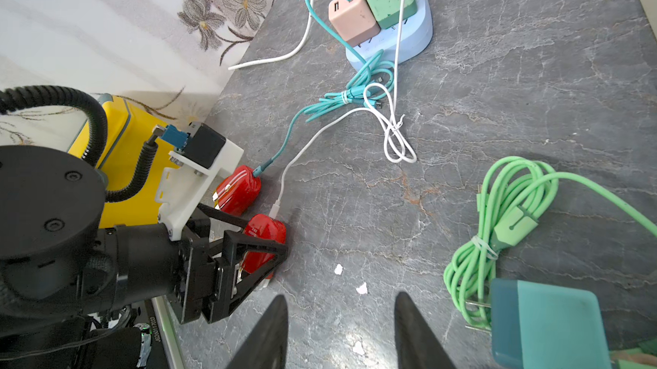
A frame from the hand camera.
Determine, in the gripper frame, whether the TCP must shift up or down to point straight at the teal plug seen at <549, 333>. down
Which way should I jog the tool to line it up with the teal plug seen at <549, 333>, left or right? right
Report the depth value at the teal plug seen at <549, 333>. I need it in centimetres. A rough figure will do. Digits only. 12
